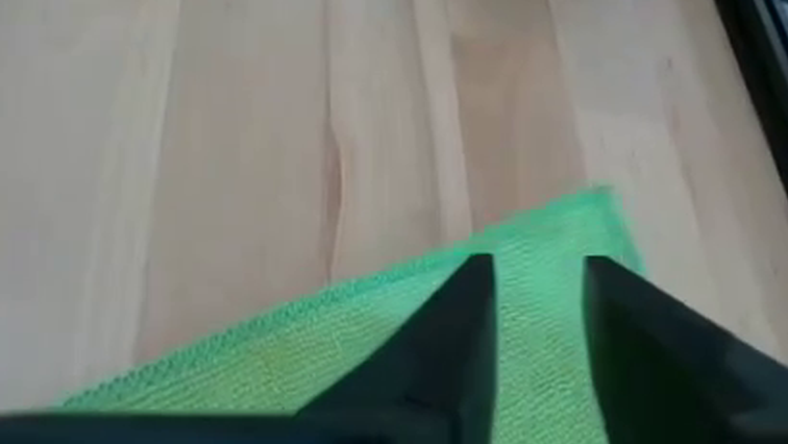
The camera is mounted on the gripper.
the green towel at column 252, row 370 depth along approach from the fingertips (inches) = 1.3
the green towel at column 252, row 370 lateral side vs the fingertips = left
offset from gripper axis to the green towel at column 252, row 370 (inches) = left 2.5, down 1.6
